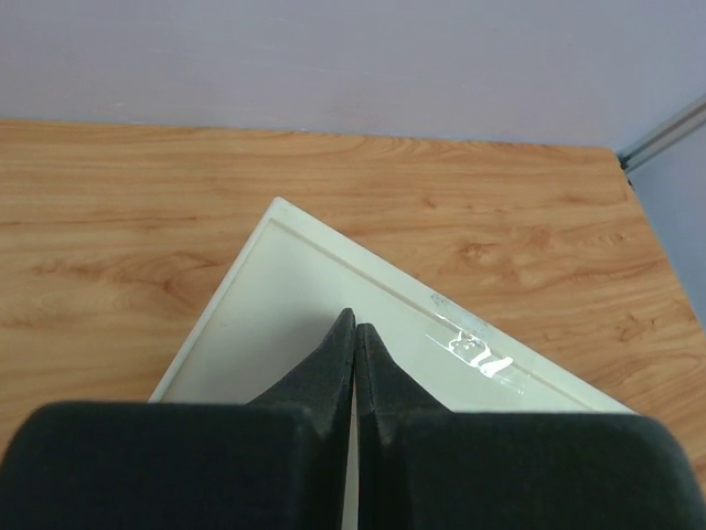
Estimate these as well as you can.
Operator: Give the depth of the surface at (571, 315) relative to the camera. Report lengths in centimeters.
Robot: The camera is separated from the surface at (571, 315) by 54.9 centimeters.
Operator: How far away does the surface at (368, 374) sit from the point where this was shot? Report lengths in centimeters.
Robot: The surface at (368, 374) sits 9.8 centimeters from the camera.
Operator: Seen from the camera, which is farther off, the surface at (455, 329) or the surface at (629, 263)?
Robot: Of the surface at (455, 329) and the surface at (629, 263), the one with the larger depth is the surface at (629, 263).
Operator: I'd like the distance from the camera to the surface at (535, 74). Report lengths in centimeters.
Robot: The distance between the lens and the surface at (535, 74) is 51.0 centimeters.
Operator: am i right that the surface at (73, 129) is further from camera than the surface at (79, 315)
True or false?
Robot: True
